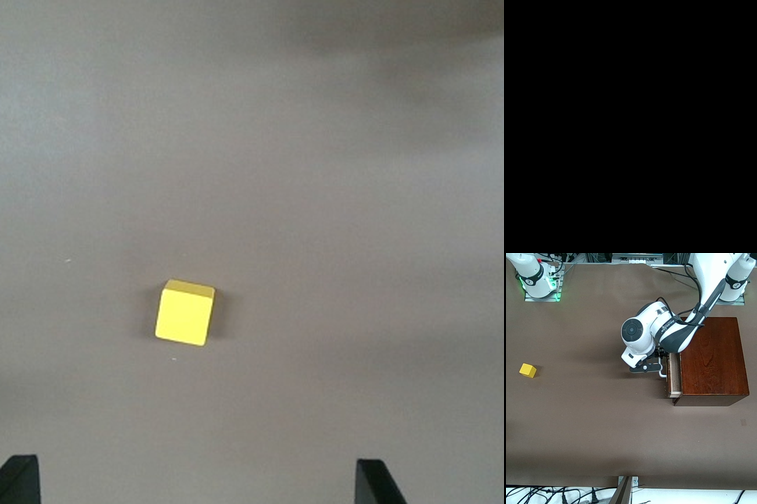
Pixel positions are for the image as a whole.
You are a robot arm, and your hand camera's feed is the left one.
| the block near (x=185, y=316) offset from gripper (L/R) | left 37 millimeters |
| the block near (x=185, y=316) distance from viewpoint | 523 millimeters |
